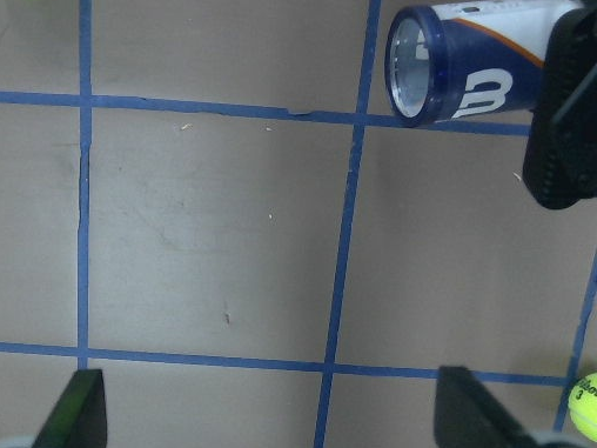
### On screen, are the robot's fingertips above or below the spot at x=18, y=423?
above

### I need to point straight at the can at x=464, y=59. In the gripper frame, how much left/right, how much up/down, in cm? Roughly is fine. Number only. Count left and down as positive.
(-11, -10)

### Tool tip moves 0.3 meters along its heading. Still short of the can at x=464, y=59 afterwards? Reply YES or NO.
NO

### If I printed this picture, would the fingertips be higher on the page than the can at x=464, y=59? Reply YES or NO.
NO

